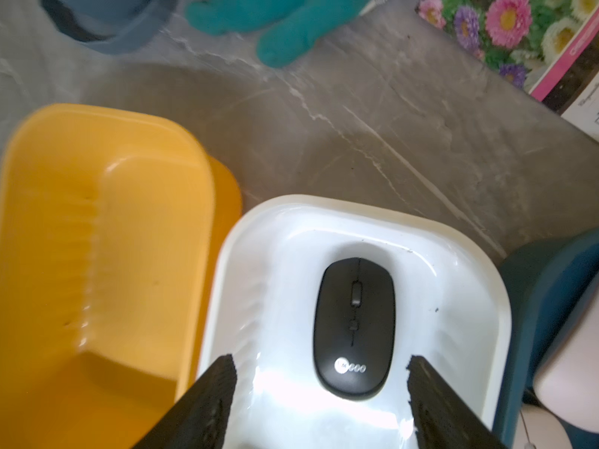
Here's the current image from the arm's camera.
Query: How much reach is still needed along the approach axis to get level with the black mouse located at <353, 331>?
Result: 0.052 meters
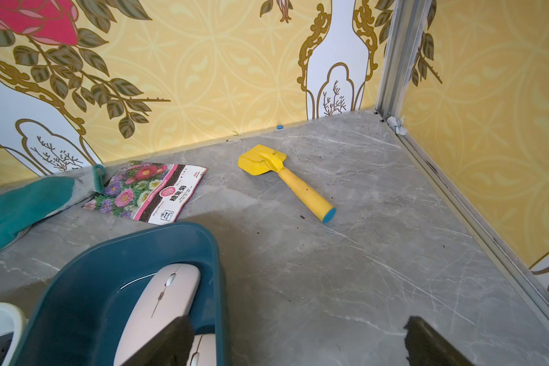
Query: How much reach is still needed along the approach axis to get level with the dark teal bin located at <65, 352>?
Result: 0.063 meters
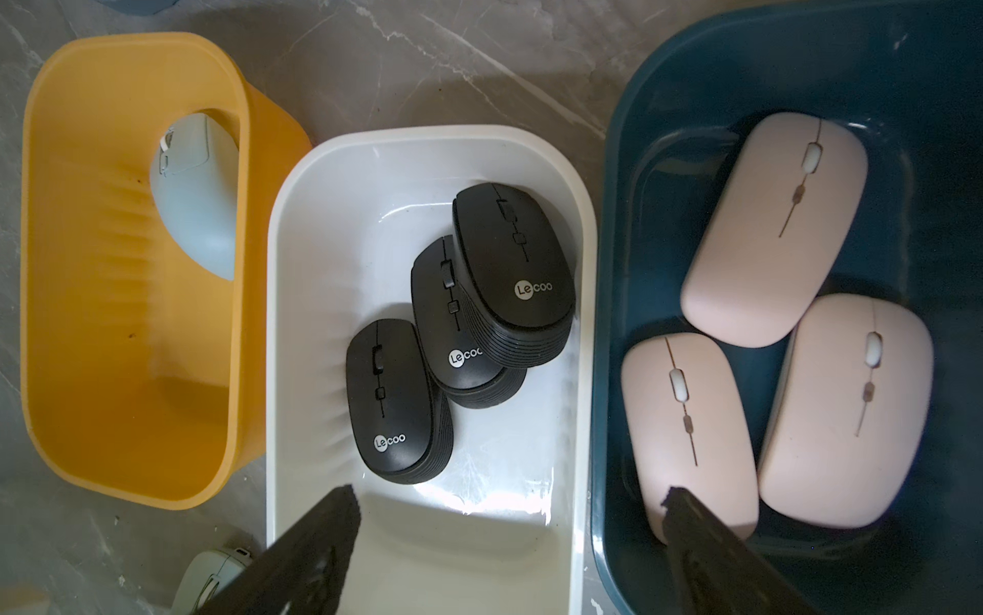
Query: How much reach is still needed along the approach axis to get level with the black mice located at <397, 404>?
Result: 0.095 meters
